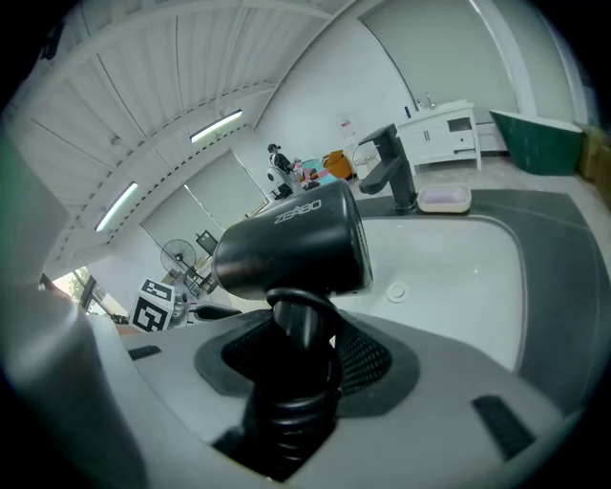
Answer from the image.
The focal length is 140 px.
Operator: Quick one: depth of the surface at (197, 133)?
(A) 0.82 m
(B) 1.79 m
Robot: B
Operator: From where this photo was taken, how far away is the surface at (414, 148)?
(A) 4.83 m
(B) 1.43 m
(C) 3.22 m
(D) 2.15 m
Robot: B
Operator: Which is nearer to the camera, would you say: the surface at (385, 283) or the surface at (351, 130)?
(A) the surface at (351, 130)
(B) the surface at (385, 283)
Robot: B
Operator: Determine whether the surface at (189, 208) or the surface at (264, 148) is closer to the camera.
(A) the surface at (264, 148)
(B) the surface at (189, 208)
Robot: B
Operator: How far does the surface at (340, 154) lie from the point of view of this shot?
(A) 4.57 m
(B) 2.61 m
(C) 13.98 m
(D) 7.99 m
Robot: B
